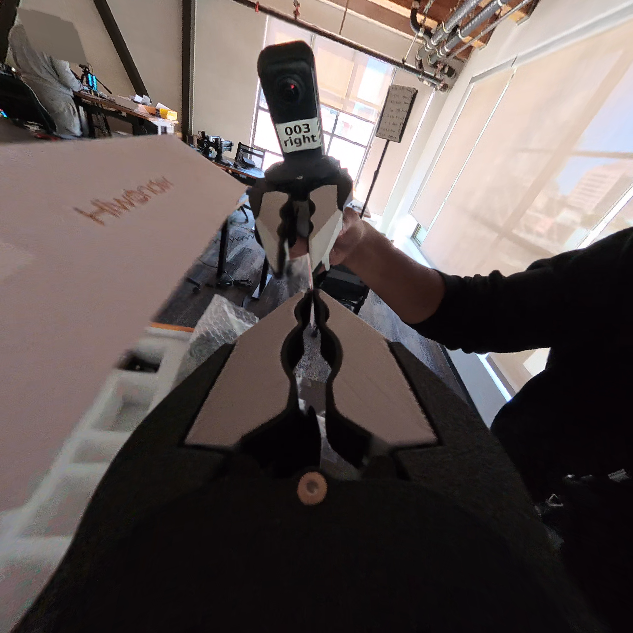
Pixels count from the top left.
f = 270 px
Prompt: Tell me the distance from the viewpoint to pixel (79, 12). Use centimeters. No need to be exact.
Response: Around 442 cm.

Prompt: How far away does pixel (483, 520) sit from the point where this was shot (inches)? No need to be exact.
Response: That's 2 in.

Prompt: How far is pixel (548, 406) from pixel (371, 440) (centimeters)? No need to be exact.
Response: approx 44 cm

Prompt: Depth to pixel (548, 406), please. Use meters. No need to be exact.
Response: Somewhere near 0.37 m.

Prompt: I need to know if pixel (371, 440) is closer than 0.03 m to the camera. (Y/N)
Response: N

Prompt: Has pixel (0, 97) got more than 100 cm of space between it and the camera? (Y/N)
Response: Y

